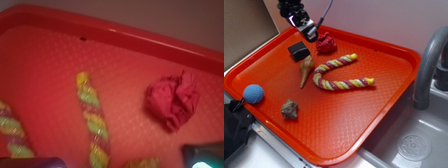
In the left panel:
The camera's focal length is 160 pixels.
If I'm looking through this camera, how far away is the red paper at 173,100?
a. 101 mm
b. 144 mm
b.

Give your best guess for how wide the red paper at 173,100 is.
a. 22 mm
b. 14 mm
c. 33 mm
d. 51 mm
d.

